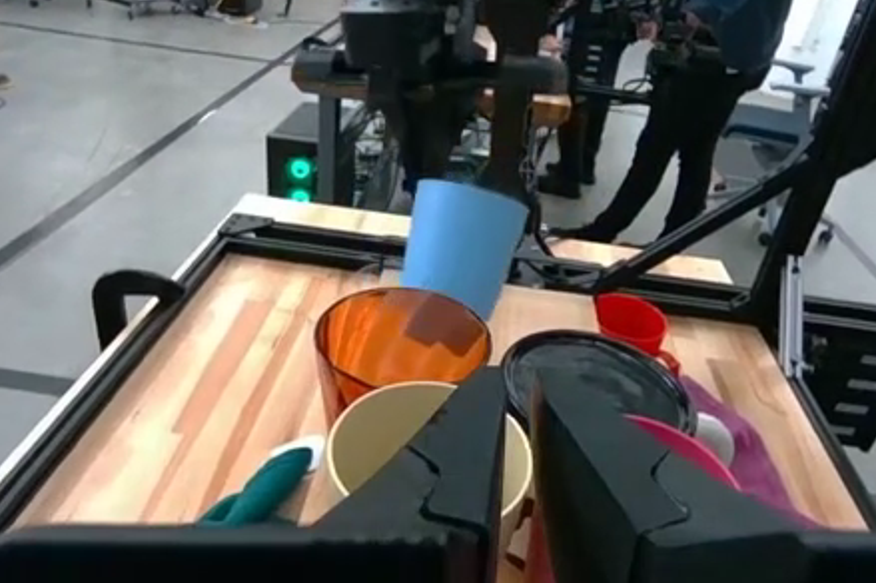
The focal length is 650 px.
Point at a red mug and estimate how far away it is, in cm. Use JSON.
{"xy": [629, 318], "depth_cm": 68.7}
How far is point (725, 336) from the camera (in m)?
0.849
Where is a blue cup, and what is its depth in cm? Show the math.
Position in the image: (465, 220)
Endpoints: (411, 227), (509, 262)
Size in pixels = sqrt((509 - 411)^2 + (262 - 227)^2) = 104 px
Actual size ≈ 6.7 cm
Distance = focal length * actual size / size in pixels = 650 * 6.7 / 104 = 41.9 cm
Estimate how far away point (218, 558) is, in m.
0.035
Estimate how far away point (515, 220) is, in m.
0.419
